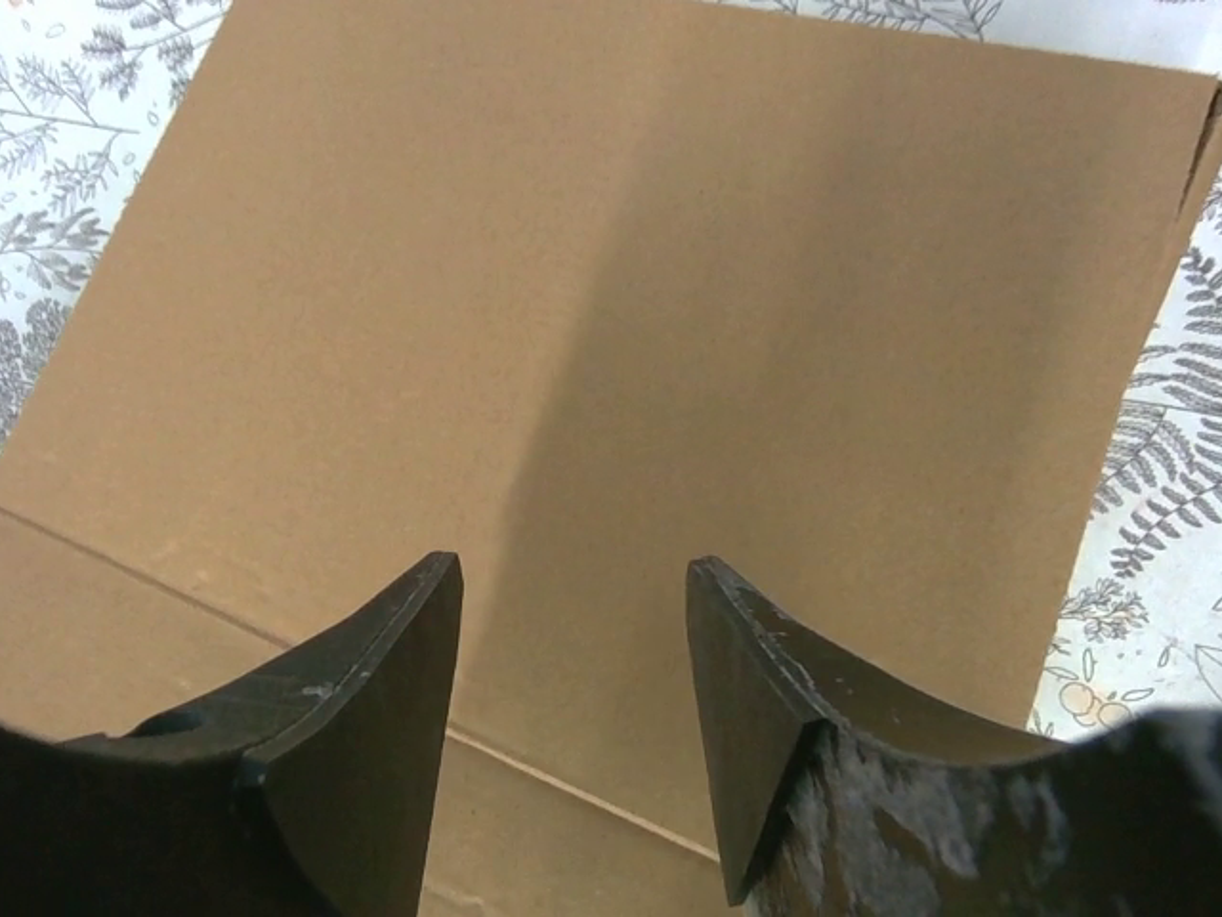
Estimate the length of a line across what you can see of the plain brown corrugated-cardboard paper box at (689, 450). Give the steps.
True span ≈ 25.5 cm
Endpoints: (106, 252), (1066, 579)
Span in the image = √((1066 - 106)² + (579 - 252)²) = 1014 px
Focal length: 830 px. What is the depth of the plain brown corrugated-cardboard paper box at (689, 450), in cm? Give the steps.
Distance from the camera = focal length · true span / span in the image = 830 · 25.5 / 1014 = 20.9 cm
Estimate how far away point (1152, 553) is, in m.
0.230
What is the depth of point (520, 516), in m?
0.193
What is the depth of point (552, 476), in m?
0.194
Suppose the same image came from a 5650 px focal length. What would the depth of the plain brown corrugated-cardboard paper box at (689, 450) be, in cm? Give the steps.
Distance from the camera = focal length · true span / span in the image = 5650 · 25.5 / 1014 = 142.1 cm
